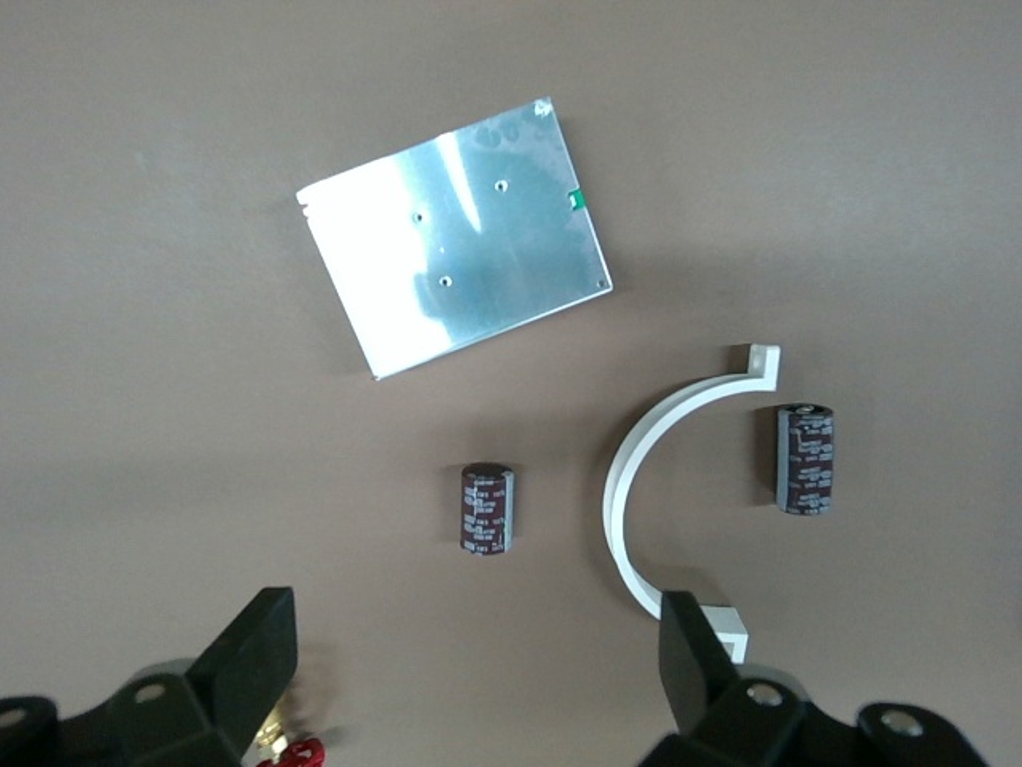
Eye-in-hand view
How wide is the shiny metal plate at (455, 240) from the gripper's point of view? roughly 12.9 cm
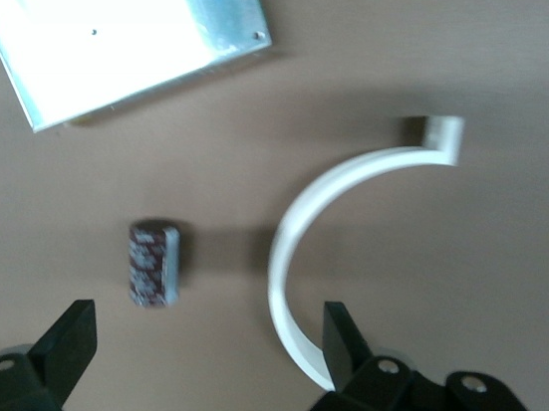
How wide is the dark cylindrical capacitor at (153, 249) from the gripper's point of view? roughly 2.8 cm
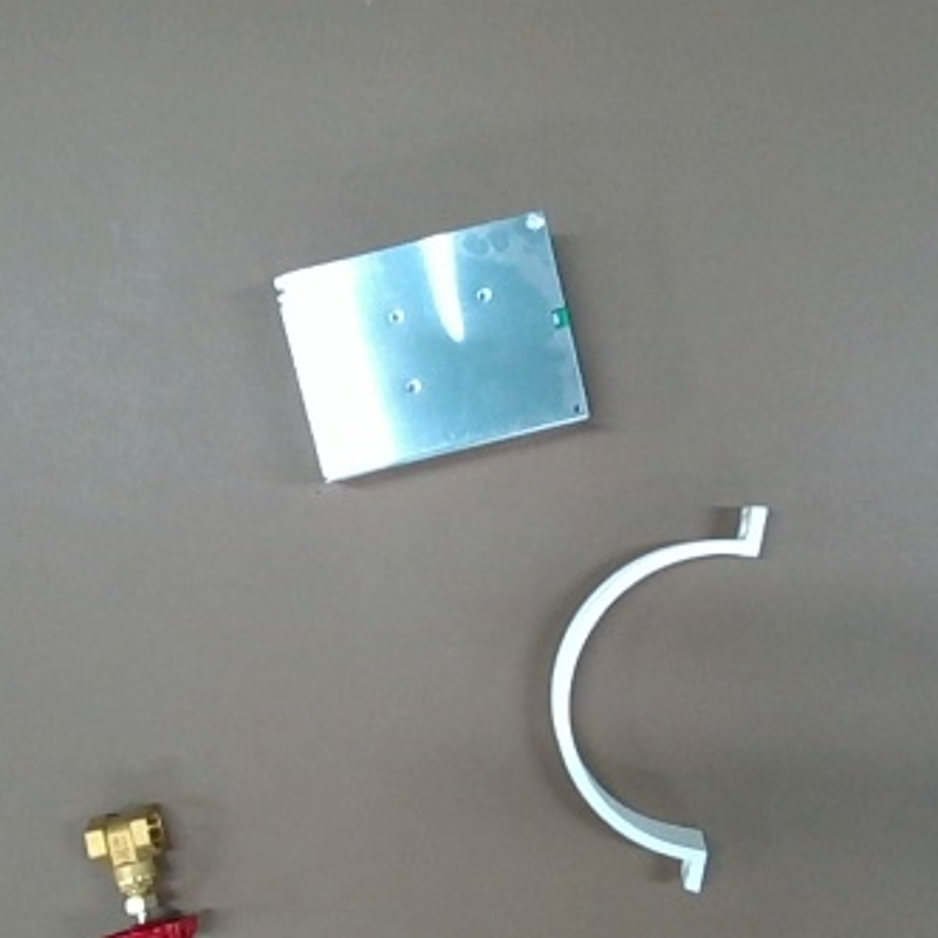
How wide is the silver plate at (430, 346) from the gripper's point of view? roughly 13.0 cm
